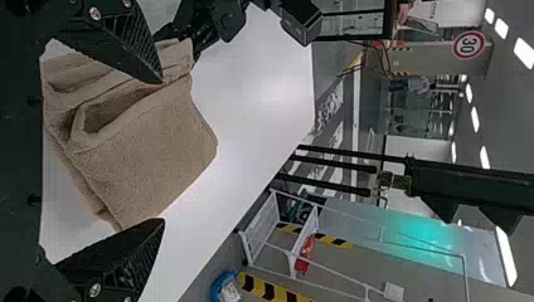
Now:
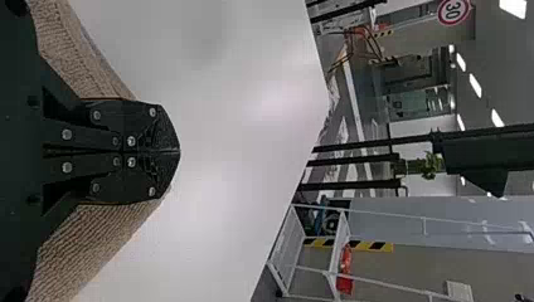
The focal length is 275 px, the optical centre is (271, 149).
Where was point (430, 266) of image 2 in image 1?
[377, 267]
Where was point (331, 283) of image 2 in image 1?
[291, 263]
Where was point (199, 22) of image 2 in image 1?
[234, 77]
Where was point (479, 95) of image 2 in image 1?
[475, 129]
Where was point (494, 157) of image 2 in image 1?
[451, 190]
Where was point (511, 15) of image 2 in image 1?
[521, 63]
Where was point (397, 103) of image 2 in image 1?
[399, 118]
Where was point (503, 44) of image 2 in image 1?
[508, 87]
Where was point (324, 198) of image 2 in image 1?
[304, 191]
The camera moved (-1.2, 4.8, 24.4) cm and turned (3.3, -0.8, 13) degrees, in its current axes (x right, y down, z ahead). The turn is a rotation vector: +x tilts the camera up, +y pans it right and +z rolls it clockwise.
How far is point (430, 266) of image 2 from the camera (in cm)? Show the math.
Match in image 1: (377, 267)
Lens distortion: small
Corrected for the turn = (377, 267) rotated by (-3.3, 0.8, -13) degrees = (410, 258)
Disparity in x = 410 − 430 = -20 px
Pixels from centre = 410 − 271 = 139 px
Depth = (focal length × move right − pixels from centre × move ahead) ÷ disparity = (275 × (-1.2) − 139 × 24.4) ÷ (-20) = (-330 − 3391.6) ÷ (-20) = -3721.6 ÷ (-20) = 186.1 cm
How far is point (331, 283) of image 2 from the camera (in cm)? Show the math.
Match in image 1: (291, 263)
Lens distortion: small
Corrected for the turn = (291, 263) rotated by (-3.3, 0.8, -13) degrees = (323, 274)
Disparity in y = 274 − 283 = -9 px, too small to triangulate
Depth ≈ 168.5 cm
